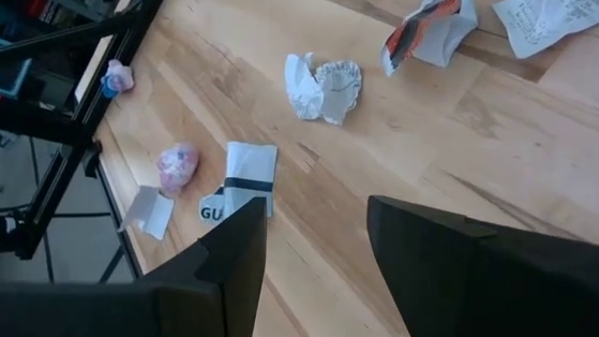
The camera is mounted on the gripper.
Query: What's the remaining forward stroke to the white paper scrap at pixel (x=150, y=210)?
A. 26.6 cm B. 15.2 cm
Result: A.
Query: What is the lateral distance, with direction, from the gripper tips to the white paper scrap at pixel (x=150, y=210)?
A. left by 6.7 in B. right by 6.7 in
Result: A.
